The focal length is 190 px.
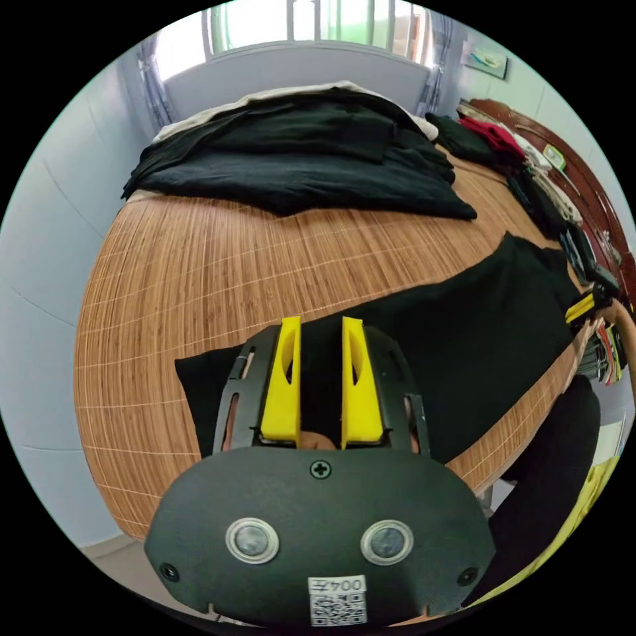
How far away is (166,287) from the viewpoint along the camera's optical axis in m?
0.266

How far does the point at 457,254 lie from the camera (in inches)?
11.72

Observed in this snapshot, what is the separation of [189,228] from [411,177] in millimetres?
520

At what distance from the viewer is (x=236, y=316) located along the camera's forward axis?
25.0cm

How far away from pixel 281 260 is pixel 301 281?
0.174 feet

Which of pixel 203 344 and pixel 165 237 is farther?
pixel 165 237

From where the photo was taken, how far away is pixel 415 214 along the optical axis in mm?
331

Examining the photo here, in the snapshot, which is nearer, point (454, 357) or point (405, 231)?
point (454, 357)

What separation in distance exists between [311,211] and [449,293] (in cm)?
28.4

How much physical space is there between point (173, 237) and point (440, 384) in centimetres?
56.4

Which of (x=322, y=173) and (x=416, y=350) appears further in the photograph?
(x=322, y=173)

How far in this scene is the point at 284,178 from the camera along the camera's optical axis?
304 millimetres

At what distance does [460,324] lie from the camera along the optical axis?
0.749 feet

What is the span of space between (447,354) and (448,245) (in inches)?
9.14

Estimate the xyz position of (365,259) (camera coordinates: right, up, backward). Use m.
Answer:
(0.074, 0.104, -0.286)

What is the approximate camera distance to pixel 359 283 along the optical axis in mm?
270

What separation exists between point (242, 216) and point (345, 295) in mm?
266

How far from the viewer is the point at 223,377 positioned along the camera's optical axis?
0.193 meters

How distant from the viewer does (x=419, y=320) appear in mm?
224

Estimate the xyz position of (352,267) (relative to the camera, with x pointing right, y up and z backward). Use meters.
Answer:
(0.051, 0.087, -0.279)

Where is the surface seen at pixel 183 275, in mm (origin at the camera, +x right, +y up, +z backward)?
(-246, 88, -276)
